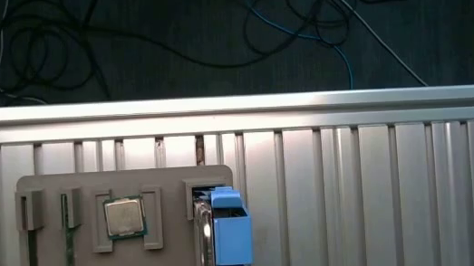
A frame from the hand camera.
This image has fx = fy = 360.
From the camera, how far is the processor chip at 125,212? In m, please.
0.332 meters
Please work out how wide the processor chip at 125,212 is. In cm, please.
3.4 centimeters
